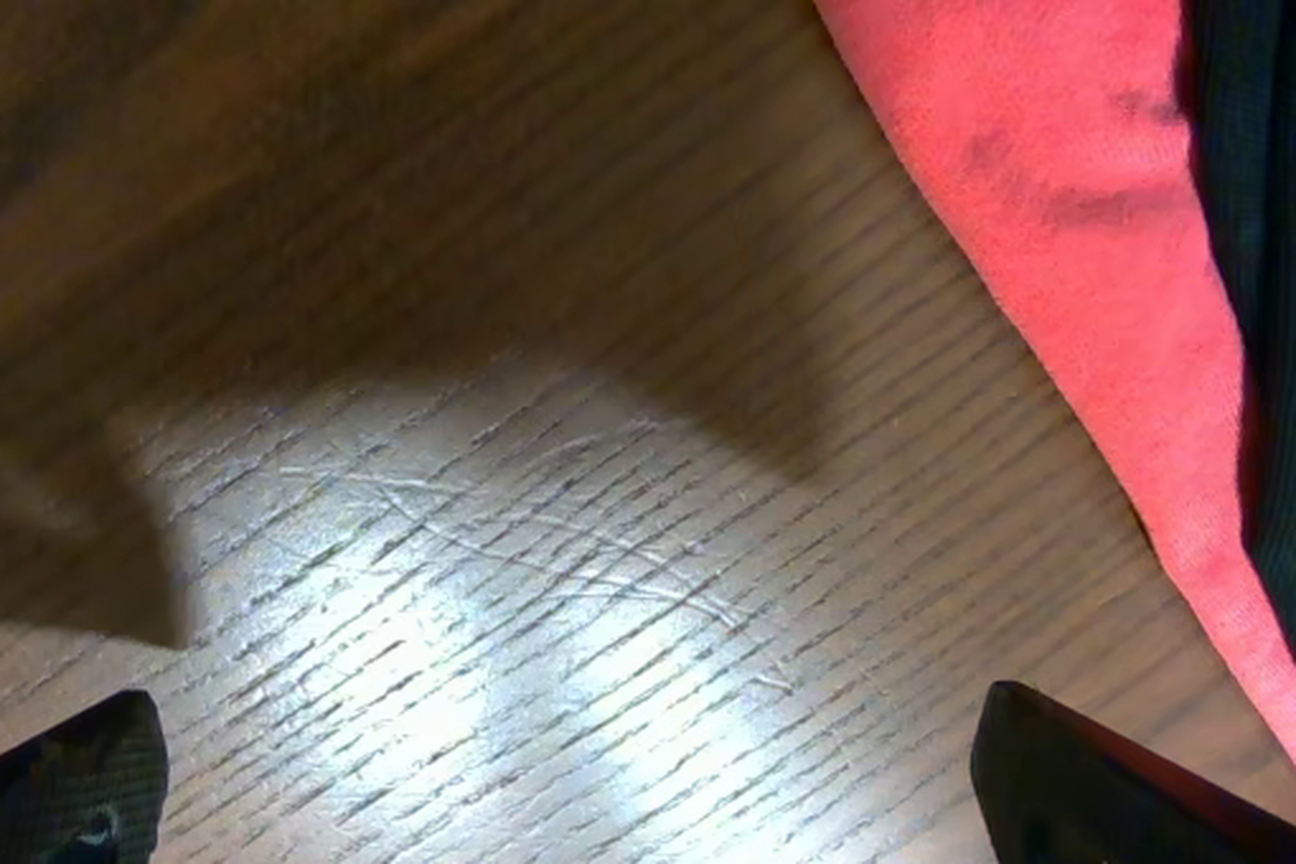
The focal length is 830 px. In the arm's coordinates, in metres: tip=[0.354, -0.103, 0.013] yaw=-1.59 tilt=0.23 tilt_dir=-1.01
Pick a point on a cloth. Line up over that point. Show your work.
Cloth: at (1289, 64)
Going straight down, the gripper lands at: (529, 654)
Offset right in the image ≈ 0.091 m
Offset up in the image ≈ 0.077 m
Image right, in the arm's axes = (cos(yaw), sin(yaw)) = (cos(-1.59), sin(-1.59)) = (-0.019, -1.000)
Image up, in the arm's axes = (-sin(yaw), cos(yaw)) = (1.000, -0.019)
Move = offset right * image right + offset up * image up = 0.091 * (-0.019, -1.000) + 0.077 * (1.000, -0.019) = (0.075, -0.092) m
Goal = tip + move = (0.354, -0.103) + (0.075, -0.092) = (0.429, -0.195) m
Distance to move = sqrt(0.075^2 + (-0.092)^2) = 0.119 m
Lined up already (within 0.02 m)? 0.119 >= 0.02, so no
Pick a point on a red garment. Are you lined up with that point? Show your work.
Red garment: at (1022, 87)
Going straight down, the gripper lands at: (529, 654)
Offset right in the image ≈ 0.059 m
Offset up in the image ≈ 0.074 m
Image right, in the arm's axes = (cos(yaw), sin(yaw)) = (cos(-1.59), sin(-1.59)) = (-0.019, -1.000)
Image up, in the arm's axes = (-sin(yaw), cos(yaw)) = (1.000, -0.019)
Move = offset right * image right + offset up * image up = 0.059 * (-0.019, -1.000) + 0.074 * (1.000, -0.019) = (0.073, -0.060) m
Goal = tip + move = (0.354, -0.103) + (0.073, -0.060) = (0.427, -0.163) m
Distance to move = sqrt(0.073^2 + (-0.060)^2) = 0.094 m
Lined up (within 0.02 m)? 0.094 >= 0.02, so no
